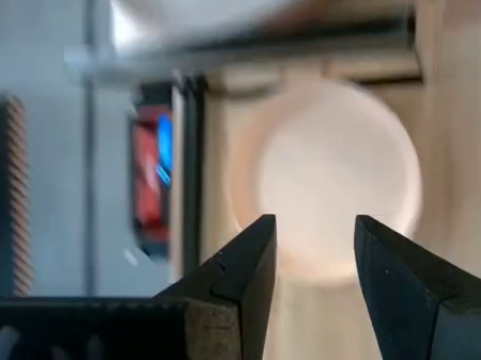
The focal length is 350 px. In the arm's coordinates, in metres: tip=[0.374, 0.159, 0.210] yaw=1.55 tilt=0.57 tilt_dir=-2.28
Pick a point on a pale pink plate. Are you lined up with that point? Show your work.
Pale pink plate: pixel (325, 178)
Where the gripper would land: (409, 192)
Gap right in the picture ~ -0.078 m
Gap up in the picture ~ 0.010 m
Picture right, in the arm's axes = (cos(yaw), sin(yaw)) = (cos(1.55), sin(1.55)) = (0.021, 1.000)
Picture up, in the arm's axes = (-sin(yaw), cos(yaw)) = (-1.000, 0.021)
Move = gap right * picture right + gap up * picture up = -0.078 * (0.021, 1.000) + 0.010 * (-1.000, 0.021) = (-0.012, -0.078) m
Target = tip + move = (0.374, 0.159) + (-0.012, -0.078) = (0.362, 0.081) m
Distance to move = sqrt((-0.012)**2 + (-0.078)**2) = 0.079 m
Lined up (within 0.02 m)? 0.079 >= 0.02, so no
